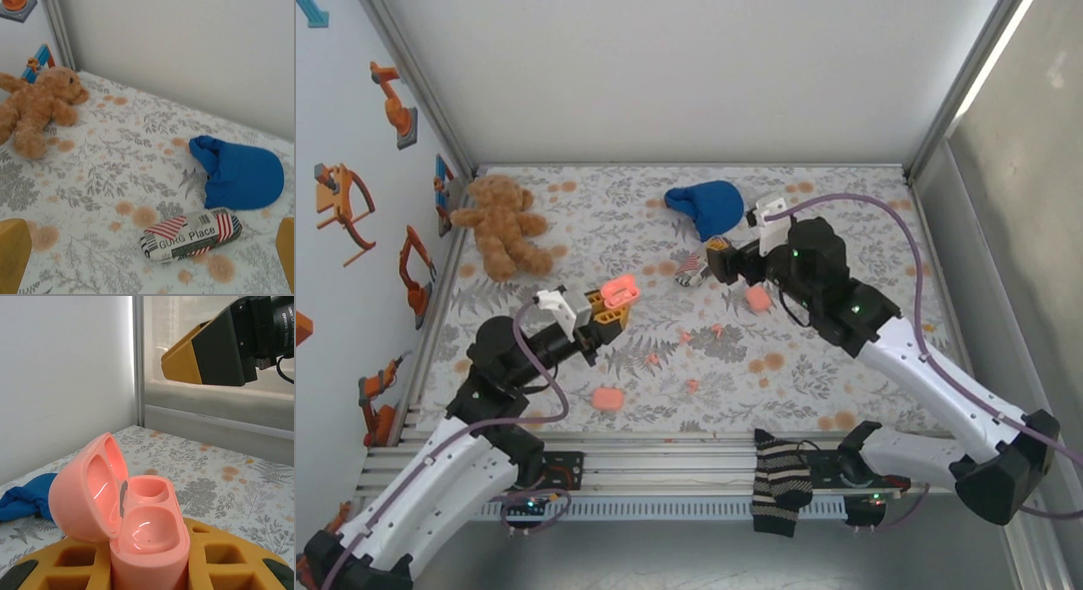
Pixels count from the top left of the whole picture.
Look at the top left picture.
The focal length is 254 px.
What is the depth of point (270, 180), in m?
0.46
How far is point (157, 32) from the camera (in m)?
0.64
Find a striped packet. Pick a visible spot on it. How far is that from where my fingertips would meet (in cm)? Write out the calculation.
Where the fingertips would meet: pixel (153, 231), depth ≈ 9.4 cm
Striped packet: pixel (191, 235), depth ≈ 38.5 cm
Forward = object depth − fingertip depth = 38.5 − 9.4 = 29.1 cm
Right of the fingertips ≈ 6.0 cm
Down from the fingertips ≈ 11.2 cm
Straight-line distance = √(forward² + right² + down²) = √(29.1² + 6.0² + 11.2²) = 31.8 cm
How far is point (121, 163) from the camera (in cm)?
54.0
